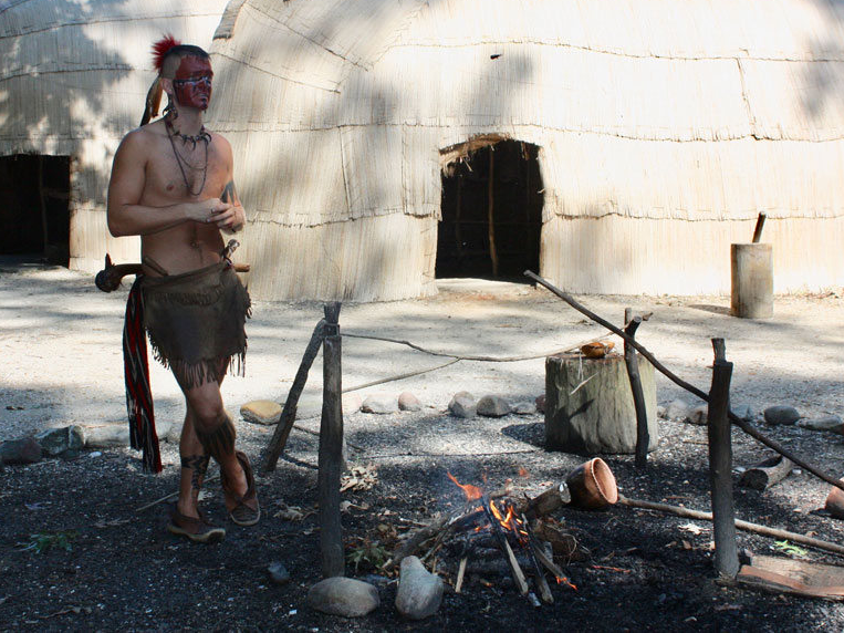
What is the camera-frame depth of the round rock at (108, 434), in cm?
486.7
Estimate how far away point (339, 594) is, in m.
3.088
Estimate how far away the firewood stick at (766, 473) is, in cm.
428.9
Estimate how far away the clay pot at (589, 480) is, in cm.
389.6
